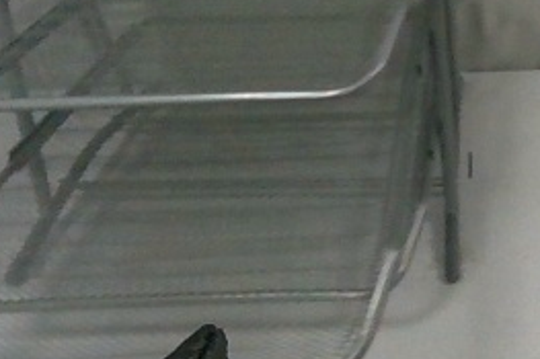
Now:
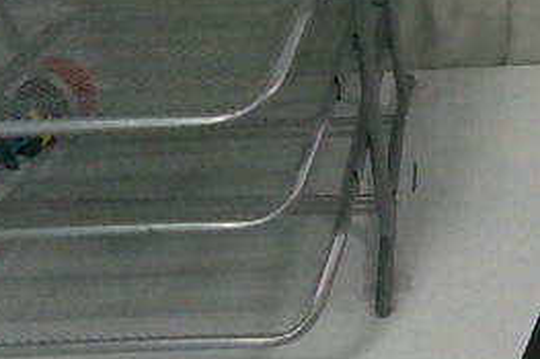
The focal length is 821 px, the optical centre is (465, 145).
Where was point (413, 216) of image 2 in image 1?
[472, 198]
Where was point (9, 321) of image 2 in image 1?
[112, 284]
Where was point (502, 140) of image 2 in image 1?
out of view
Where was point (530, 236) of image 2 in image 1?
out of view
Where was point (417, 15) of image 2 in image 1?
[469, 20]
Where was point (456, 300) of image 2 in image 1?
[517, 269]
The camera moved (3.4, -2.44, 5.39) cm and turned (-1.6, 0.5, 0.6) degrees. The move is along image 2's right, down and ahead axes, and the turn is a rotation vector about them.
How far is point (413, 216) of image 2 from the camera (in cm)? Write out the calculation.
In image 1: (472, 198)
Lens distortion: small
With the camera's turn undone = (472, 198) rotated by (1.6, -0.5, -0.6) degrees = (465, 175)
Disparity in x = 465 − 413 = 52 px
Pixels from centre = 465 − 465 = 0 px
Depth = (focal length × move right − pixels from centre × move ahead) ÷ disparity = (821 × 3.4 − 0 × 5.39) ÷ 52 = (2791.4 − 0) ÷ 52 = 2791.4 ÷ 52 = 53.7 cm
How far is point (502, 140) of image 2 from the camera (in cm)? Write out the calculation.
In image 1: out of view, so can't triangulate
Depth ≈ 61.9 cm
